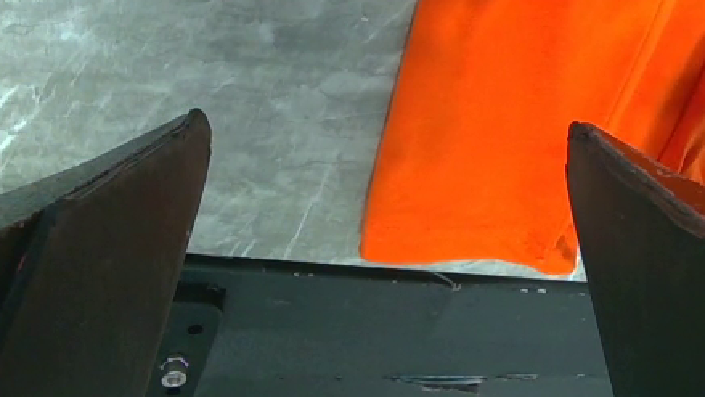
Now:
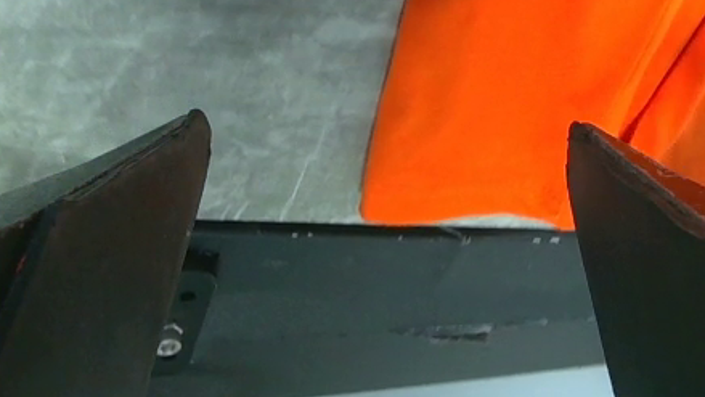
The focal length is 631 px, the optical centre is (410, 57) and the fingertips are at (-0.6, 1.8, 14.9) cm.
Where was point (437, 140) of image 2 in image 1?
[430, 184]
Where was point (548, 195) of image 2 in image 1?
[534, 241]
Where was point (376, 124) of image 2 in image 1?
[376, 167]
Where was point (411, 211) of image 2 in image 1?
[408, 252]
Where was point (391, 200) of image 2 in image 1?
[389, 240]
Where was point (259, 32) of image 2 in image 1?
[272, 82]
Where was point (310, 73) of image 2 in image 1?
[316, 120]
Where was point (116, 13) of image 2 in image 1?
[152, 62]
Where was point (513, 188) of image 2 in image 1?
[501, 234]
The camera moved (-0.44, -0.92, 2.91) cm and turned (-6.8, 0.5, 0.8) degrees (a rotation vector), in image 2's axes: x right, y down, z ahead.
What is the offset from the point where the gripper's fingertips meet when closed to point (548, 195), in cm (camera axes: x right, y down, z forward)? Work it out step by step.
Match in image 1: (534, 241)
Lens distortion: small
Without the rotation = (534, 241) rotated by (6.8, -0.5, -0.8) degrees = (527, 160)
Parallax in y = 160 - 195 = -35 px
Pixels from centre = 160 - 57 = 103 px
Depth = (focal length * move down - pixels from centre * move ahead) / parallax = (631 * (-0.92) - 103 * 2.91) / (-35) = (-580.52 - 299.73) / (-35) = -880.25 / (-35) = 25.1 cm
Right of the camera = (x - centre x) * depth / focal length = (548 - 410) * 25.1 / 631 = 5.5 cm
Down from the camera = (y - centre y) * depth / focal length = (195 - 57) * 25.1 / 631 = 5.5 cm
From the fingertips = (right, down, depth) - fingertips = (5.5, 5.5, 25.1) - (-0.6, 1.8, 14.9) = (6.1, 3.7, 10.2) cm
Between the fingers? no
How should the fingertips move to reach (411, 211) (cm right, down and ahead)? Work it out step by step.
Match in image 1: (408, 252)
Lens distortion: small
Without the rotation = (408, 252) rotated by (6.8, -0.5, -0.8) degrees = (405, 173)
Parallax in y = 173 - 211 = -38 px
Pixels from centre = 173 - 57 = 116 px
Depth = (focal length * move down - pixels from centre * move ahead) / parallax = (631 * (-0.92) - 116 * 2.91) / (-38) = (-580.52 - 337.56) / (-38) = -918.08 / (-38) = 24.2 cm
Right of the camera = (x - centre x) * depth / focal length = (411 - 410) * 24.2 / 631 = 0.0 cm
Down from the camera = (y - centre y) * depth / focal length = (211 - 57) * 24.2 / 631 = 5.9 cm
From the fingertips = (right, down, depth) - fingertips = (0.0, 5.9, 24.2) - (-0.6, 1.8, 14.9) = (0.6, 4.1, 9.3) cm
Between the fingers? no
